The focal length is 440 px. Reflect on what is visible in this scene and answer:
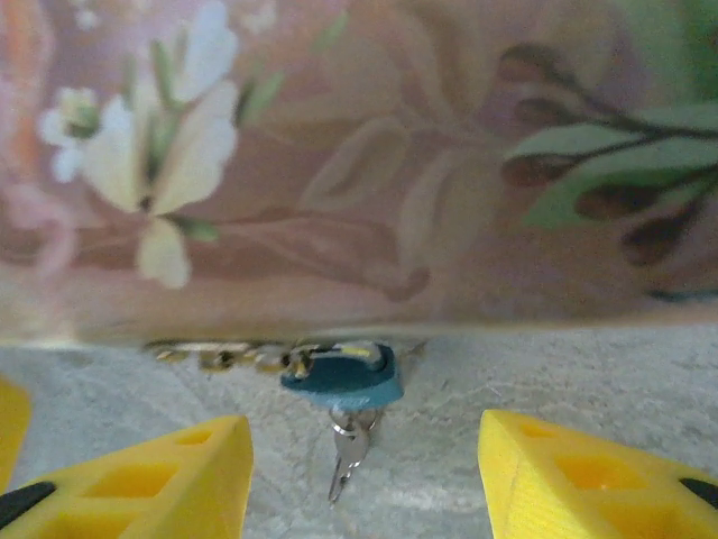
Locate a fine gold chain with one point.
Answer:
(214, 357)

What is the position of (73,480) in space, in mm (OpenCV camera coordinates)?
(-44, 32, 66)

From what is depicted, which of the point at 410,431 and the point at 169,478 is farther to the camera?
the point at 410,431

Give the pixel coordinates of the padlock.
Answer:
(342, 378)

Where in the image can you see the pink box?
(371, 168)

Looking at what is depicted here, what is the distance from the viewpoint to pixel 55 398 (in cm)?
19.5

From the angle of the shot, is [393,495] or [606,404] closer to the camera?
[606,404]

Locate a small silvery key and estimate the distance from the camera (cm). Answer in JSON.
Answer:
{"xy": [348, 445], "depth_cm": 13.3}

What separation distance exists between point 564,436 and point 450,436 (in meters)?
0.05

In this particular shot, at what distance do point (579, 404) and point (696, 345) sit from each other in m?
0.03

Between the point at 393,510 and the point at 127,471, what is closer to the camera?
the point at 127,471

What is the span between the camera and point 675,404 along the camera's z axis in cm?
9.8

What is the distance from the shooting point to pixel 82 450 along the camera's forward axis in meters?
0.19

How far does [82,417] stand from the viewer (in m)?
0.19

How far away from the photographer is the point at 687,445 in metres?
0.10

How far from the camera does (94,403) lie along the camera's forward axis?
0.18 m

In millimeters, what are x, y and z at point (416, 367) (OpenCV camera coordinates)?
(16, 28, 125)

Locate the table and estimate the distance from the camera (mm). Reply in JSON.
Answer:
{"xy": [582, 365], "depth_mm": 107}

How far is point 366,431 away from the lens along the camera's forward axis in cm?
13.1

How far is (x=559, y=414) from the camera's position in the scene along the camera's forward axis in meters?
0.11

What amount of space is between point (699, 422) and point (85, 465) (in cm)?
12.3

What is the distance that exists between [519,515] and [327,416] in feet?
0.24
